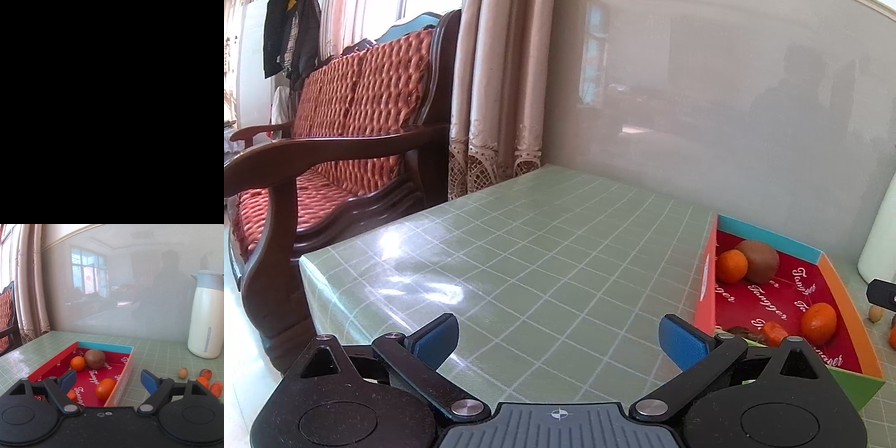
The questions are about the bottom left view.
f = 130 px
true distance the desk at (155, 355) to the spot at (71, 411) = 14.3 inches
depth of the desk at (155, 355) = 14.9 inches
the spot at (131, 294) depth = 19.7 inches
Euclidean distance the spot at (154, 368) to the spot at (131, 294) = 12.3 inches
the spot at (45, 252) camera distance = 24.0 inches
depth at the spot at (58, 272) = 24.2 inches
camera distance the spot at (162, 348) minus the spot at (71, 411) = 14.4 inches
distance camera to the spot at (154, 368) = 12.4 inches
